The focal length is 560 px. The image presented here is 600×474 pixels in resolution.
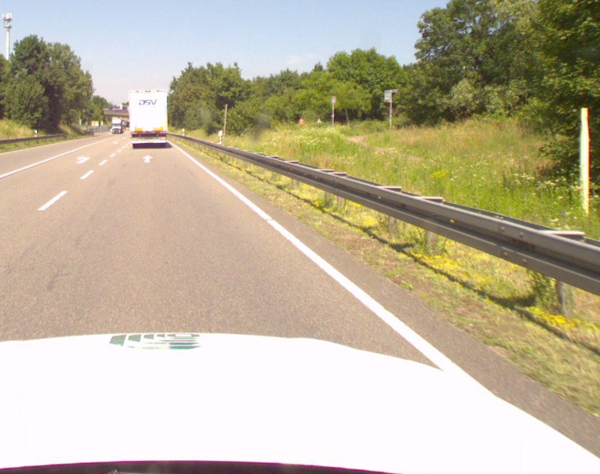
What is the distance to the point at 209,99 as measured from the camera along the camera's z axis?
55.0 meters

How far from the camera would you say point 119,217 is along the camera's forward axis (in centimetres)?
876

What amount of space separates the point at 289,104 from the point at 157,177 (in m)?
47.7

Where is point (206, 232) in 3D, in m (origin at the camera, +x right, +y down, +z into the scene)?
(-1.35, -0.04, 7.86)

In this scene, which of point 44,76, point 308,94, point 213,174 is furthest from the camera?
point 44,76

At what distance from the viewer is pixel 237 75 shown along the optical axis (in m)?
53.2

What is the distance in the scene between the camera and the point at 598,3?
34.7 ft

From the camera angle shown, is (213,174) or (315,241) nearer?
(315,241)

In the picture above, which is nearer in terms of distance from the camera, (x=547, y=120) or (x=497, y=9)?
(x=547, y=120)

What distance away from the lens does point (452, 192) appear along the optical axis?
1089cm

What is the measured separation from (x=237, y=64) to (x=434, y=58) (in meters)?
18.2

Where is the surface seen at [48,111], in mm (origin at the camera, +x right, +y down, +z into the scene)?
(-33204, -15666, 67403)

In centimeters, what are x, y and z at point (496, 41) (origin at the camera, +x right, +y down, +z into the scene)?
(1371, -1424, 4392)

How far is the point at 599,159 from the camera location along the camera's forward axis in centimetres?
1075

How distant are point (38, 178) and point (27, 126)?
52768mm

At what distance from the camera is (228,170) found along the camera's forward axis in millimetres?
17775

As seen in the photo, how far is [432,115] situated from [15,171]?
120 feet

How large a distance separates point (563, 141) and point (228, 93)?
43294 millimetres

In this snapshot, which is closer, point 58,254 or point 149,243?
point 58,254

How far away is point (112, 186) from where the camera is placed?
532 inches

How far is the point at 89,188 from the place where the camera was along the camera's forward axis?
1286 cm

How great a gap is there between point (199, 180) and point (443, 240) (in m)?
9.23

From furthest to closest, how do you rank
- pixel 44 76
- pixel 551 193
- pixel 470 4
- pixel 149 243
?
pixel 44 76 → pixel 470 4 → pixel 551 193 → pixel 149 243
